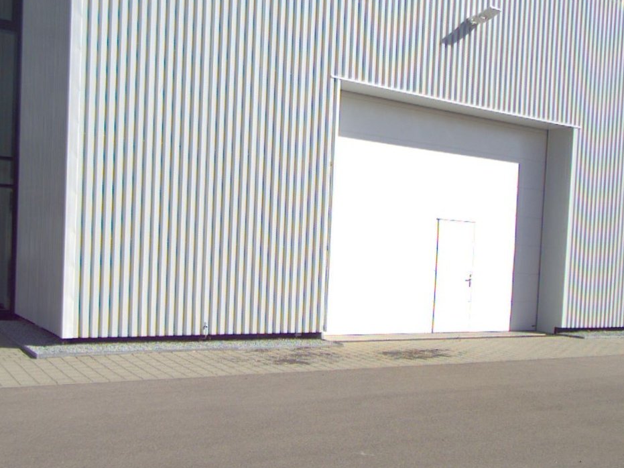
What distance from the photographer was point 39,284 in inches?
394

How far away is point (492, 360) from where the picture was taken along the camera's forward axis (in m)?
10.4

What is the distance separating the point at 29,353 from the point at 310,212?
523 cm

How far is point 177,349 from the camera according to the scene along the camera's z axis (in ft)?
30.3

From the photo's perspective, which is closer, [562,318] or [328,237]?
[328,237]

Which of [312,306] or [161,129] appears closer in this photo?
[161,129]

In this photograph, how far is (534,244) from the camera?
1581cm

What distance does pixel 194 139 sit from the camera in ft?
33.3

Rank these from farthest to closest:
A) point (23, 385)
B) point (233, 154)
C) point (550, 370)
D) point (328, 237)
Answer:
1. point (328, 237)
2. point (233, 154)
3. point (550, 370)
4. point (23, 385)

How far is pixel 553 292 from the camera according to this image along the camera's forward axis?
15.4 metres

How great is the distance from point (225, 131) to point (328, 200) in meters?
2.21

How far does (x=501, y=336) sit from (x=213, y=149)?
6836 mm

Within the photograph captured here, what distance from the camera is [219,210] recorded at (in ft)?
34.2

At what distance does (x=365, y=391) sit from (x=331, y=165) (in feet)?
18.6

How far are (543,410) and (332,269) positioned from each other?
5.73 meters

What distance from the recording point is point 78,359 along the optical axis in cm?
803

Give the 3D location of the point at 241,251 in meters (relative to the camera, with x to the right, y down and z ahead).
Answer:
(-1.15, 0.26, 10.67)

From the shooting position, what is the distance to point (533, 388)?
8.52 m

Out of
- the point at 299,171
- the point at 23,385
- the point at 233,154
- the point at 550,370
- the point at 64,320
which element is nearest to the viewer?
the point at 23,385

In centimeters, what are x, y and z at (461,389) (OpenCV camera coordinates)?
(176, 179, 807)

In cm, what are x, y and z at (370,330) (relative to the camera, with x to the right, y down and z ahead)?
(111, 179, 1288)

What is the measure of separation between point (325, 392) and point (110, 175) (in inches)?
177

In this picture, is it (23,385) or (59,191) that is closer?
(23,385)
